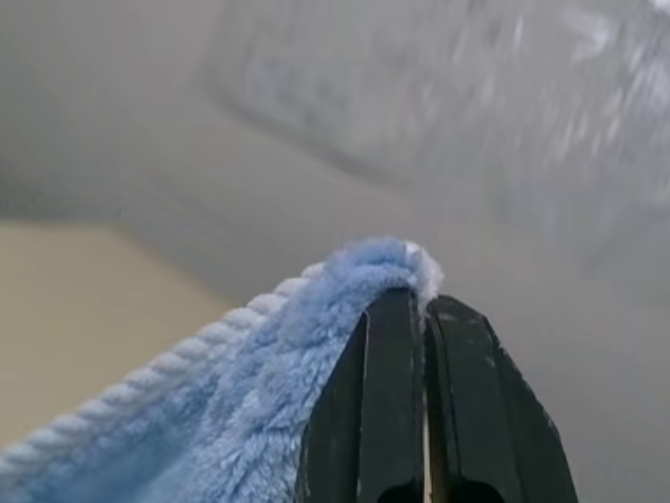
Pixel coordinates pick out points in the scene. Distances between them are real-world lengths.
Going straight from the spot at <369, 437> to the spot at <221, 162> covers 120.6 cm.
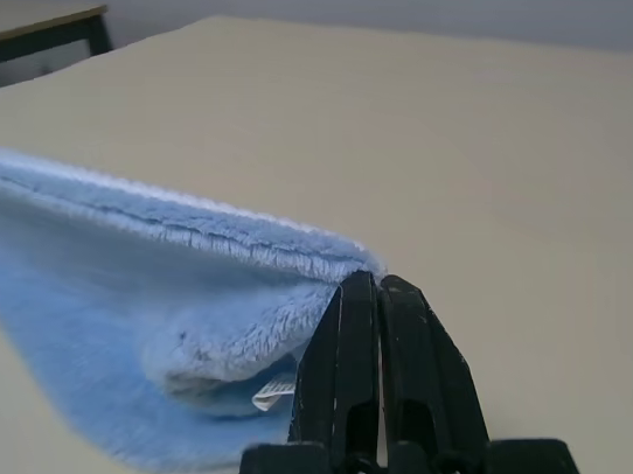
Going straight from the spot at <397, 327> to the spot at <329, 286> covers 4.5 cm.
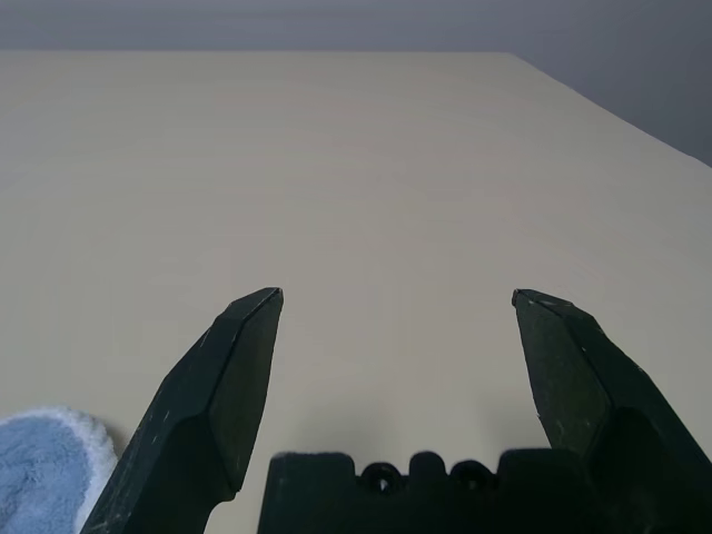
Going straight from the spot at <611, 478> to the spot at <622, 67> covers 85.2 cm.
